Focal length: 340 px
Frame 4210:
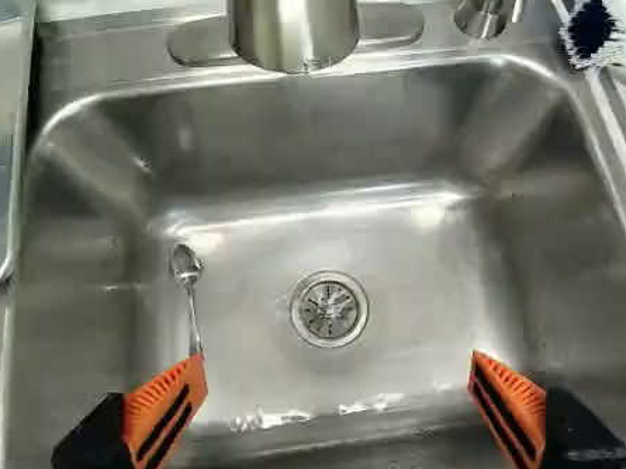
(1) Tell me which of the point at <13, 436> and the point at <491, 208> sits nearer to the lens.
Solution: The point at <13, 436>
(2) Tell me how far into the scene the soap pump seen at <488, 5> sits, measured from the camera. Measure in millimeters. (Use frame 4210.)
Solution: 358 millimetres
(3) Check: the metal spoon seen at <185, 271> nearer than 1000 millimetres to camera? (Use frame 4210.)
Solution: Yep
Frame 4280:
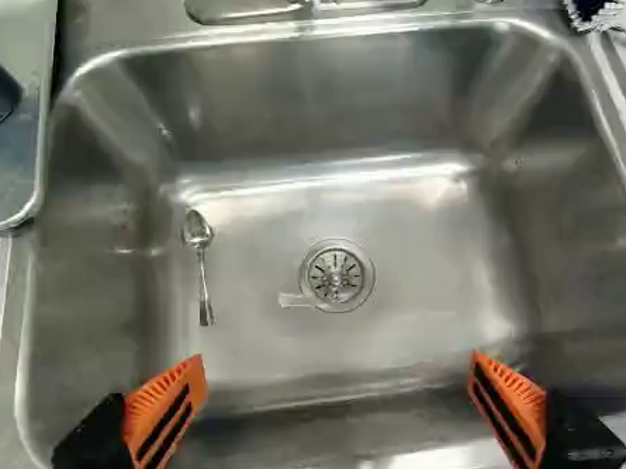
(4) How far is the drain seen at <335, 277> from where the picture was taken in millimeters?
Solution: 497 millimetres
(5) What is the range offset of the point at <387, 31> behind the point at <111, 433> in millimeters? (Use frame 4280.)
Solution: 274 millimetres
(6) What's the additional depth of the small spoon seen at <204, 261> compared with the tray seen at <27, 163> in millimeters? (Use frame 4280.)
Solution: 184 millimetres
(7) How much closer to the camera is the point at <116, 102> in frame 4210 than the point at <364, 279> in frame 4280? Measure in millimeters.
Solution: 124 millimetres
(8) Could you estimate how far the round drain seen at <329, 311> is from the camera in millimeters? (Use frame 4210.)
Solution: 478 millimetres
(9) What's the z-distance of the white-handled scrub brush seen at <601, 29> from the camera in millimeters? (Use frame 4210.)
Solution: 320 millimetres
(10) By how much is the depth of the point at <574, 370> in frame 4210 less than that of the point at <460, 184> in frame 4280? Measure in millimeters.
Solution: 203 millimetres
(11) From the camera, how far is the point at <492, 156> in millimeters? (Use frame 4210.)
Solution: 451 millimetres
